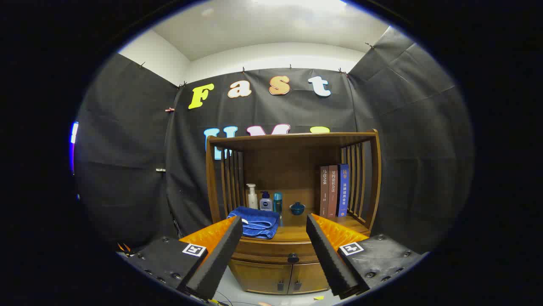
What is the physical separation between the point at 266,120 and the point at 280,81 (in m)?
0.48

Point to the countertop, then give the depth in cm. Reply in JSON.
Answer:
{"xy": [297, 233], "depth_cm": 42.5}

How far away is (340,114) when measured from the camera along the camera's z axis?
1.02m

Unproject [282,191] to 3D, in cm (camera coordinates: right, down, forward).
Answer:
(4.5, 19.9, 72.9)

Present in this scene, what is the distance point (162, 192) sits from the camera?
918 mm

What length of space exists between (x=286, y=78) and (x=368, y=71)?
2.771 ft

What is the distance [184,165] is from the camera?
1.06 m

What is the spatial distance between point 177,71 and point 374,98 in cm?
219.1

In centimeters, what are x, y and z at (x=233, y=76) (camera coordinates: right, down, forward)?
(-40.9, -93.9, 111.5)

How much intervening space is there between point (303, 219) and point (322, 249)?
1.751 feet

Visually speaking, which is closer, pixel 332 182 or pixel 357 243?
pixel 357 243

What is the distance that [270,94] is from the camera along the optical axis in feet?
3.52

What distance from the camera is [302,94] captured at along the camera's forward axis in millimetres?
1060

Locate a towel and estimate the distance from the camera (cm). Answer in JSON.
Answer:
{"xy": [256, 222], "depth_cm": 43.1}

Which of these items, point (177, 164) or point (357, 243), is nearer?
point (357, 243)

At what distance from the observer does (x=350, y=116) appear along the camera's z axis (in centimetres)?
101.9

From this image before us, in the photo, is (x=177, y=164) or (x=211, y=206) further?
(x=177, y=164)

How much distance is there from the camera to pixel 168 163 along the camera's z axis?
993 mm

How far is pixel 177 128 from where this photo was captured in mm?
1046
